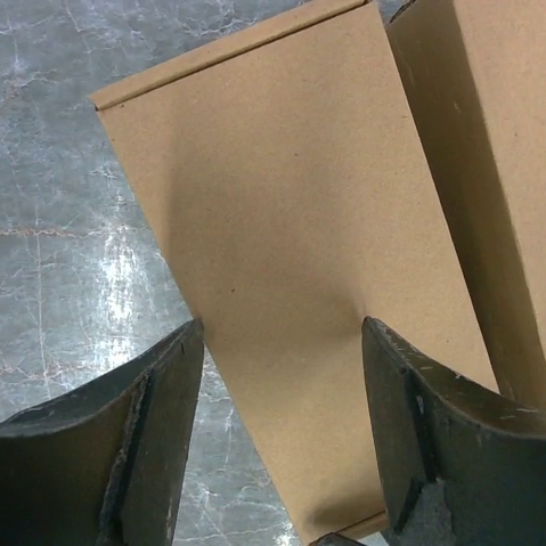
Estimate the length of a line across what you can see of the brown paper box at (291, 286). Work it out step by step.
True size ≈ 8.6 cm
Opposite edges: (204, 324), (443, 223)
Size in the image = √((443 - 204)² + (324 - 223)²) = 259 px
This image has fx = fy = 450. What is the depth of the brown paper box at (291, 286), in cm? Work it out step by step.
Distance = focal length × true size / size in the image = 450 × 8.6 / 259 = 14.9 cm
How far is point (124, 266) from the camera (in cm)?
19.2
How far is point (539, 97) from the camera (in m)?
0.145
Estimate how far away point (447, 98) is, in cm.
15.8
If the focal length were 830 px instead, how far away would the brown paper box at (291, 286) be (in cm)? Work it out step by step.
Distance = focal length × true size / size in the image = 830 × 8.6 / 259 = 27.6 cm
